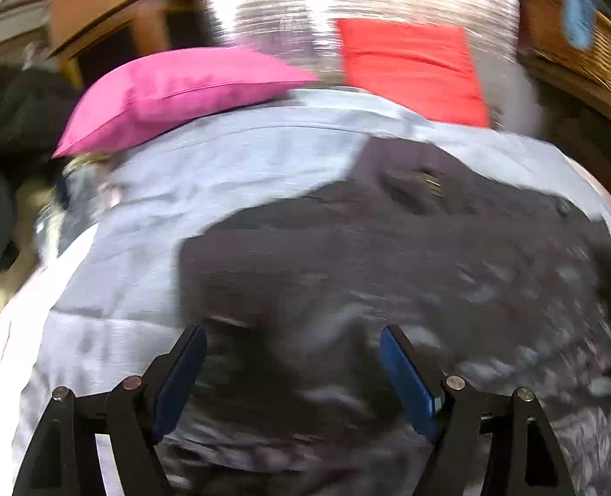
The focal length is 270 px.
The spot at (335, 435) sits 10.5 cm from the camera.
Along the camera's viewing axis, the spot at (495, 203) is 25.4 cm out.
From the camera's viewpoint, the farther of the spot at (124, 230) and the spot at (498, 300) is the spot at (124, 230).
